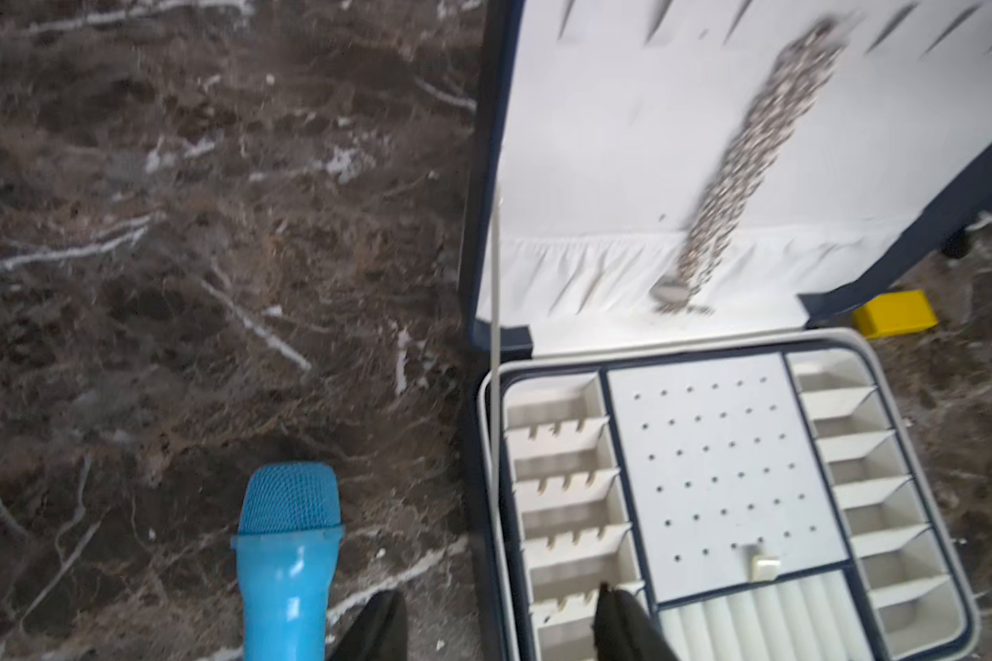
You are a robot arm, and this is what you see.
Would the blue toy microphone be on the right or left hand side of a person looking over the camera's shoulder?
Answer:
left
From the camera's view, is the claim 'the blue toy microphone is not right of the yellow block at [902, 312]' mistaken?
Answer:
no
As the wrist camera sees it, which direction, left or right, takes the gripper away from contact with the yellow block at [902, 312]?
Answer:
left
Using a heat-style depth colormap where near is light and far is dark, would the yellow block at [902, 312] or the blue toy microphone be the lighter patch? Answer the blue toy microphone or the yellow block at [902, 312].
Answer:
the blue toy microphone
